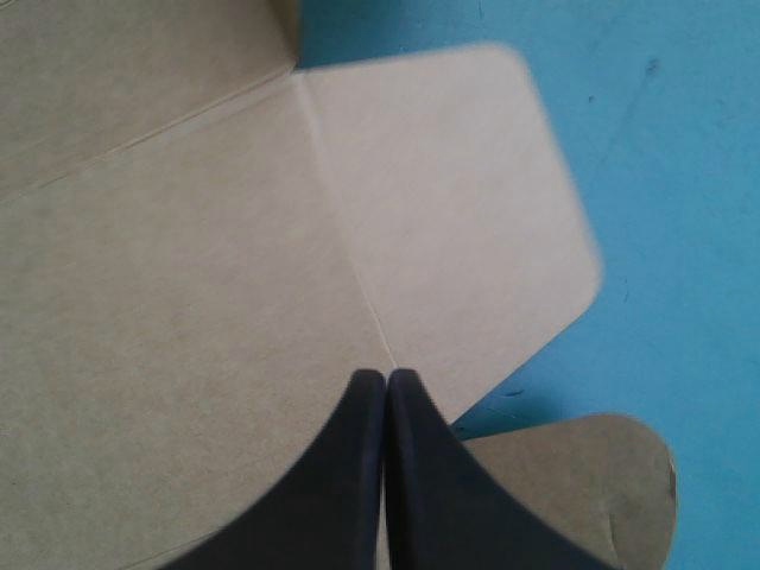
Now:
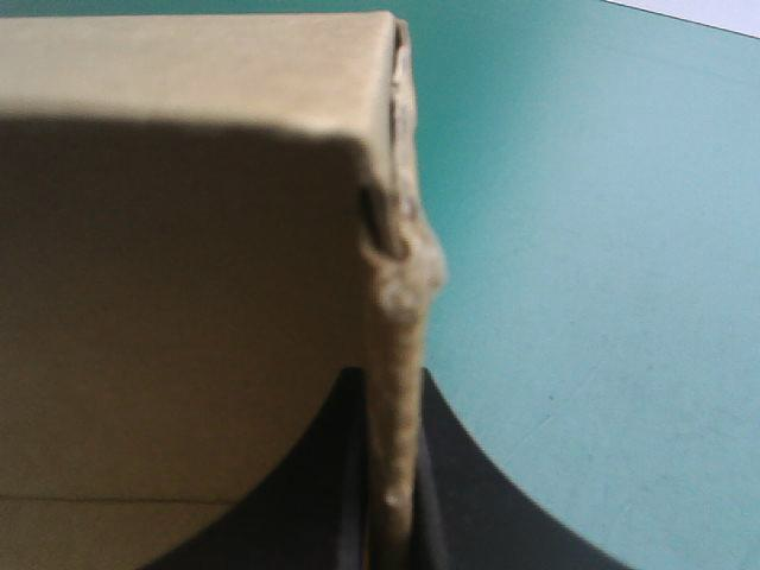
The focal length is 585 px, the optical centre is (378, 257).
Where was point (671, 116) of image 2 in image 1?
out of view
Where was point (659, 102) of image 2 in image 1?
out of view
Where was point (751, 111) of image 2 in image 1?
out of view
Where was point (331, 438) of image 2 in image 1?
on the gripper
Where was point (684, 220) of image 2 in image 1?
out of view
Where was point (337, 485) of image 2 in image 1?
on the gripper
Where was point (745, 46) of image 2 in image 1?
out of view
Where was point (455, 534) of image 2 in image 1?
on the gripper
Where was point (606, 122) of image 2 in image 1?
out of view
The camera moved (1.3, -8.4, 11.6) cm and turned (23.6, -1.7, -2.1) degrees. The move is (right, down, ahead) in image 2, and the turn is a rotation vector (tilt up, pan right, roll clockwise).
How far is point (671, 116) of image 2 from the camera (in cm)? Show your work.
Match in image 1: out of view, so can't triangulate
Depth ≈ 33.2 cm
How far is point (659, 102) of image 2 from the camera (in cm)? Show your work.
Match in image 1: out of view, so can't triangulate
Depth ≈ 33.9 cm
